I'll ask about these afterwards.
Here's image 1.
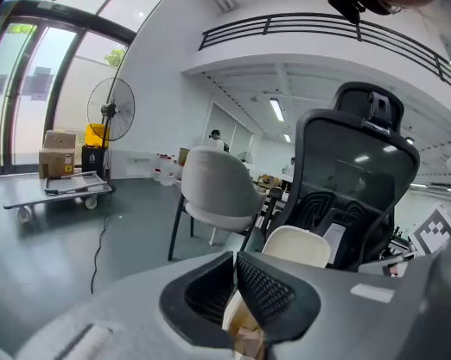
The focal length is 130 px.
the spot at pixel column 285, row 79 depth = 6 feet.
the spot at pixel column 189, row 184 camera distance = 2 feet.
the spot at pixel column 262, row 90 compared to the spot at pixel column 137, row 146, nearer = The spot at pixel column 137, row 146.
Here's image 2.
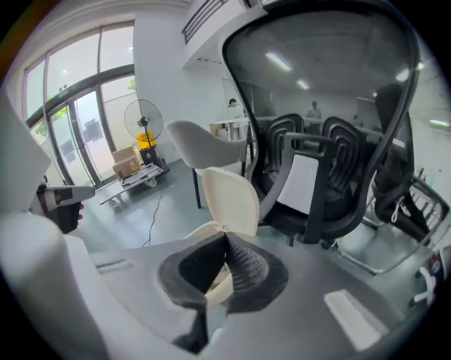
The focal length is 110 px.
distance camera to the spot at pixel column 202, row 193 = 4 feet.
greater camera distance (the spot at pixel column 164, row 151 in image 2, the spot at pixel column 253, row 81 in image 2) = The spot at pixel column 164, row 151 in image 2.
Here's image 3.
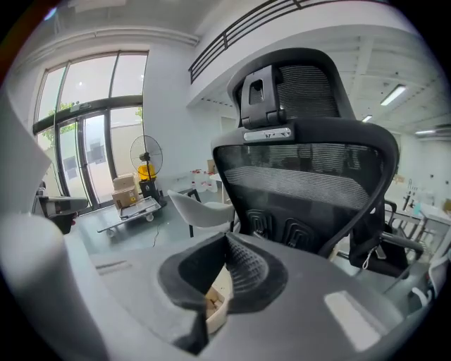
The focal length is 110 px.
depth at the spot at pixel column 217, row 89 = 8 feet.
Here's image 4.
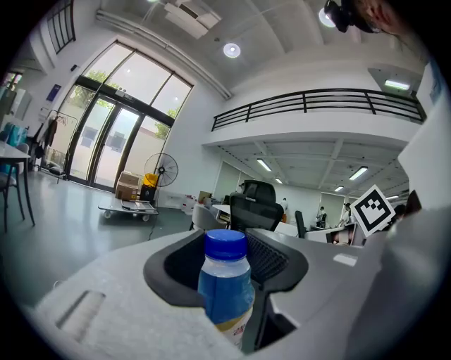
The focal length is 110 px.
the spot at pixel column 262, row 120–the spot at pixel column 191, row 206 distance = 10 feet.
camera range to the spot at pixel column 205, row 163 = 13 feet.
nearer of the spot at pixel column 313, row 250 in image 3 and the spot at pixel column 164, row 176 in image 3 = The spot at pixel column 313, row 250 in image 3.
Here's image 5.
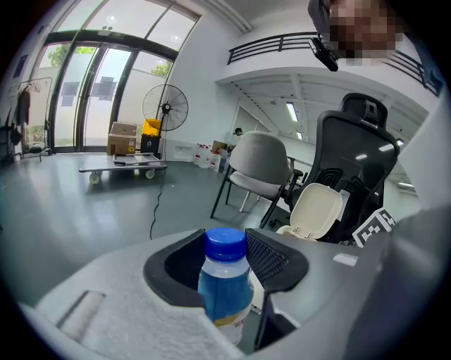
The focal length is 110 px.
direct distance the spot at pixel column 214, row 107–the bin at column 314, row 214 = 11 feet.
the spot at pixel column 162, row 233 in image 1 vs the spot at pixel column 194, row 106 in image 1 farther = The spot at pixel column 194, row 106 in image 1.
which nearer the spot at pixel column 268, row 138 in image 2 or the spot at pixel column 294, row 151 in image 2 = The spot at pixel column 294, row 151 in image 2.
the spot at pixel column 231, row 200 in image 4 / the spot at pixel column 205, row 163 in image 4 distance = 10 feet.
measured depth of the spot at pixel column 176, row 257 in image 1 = 3 feet.
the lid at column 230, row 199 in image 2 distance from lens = 1 foot.
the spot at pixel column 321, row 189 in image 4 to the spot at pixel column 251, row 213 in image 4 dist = 21 feet.
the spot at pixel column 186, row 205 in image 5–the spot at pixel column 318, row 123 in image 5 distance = 4 feet.
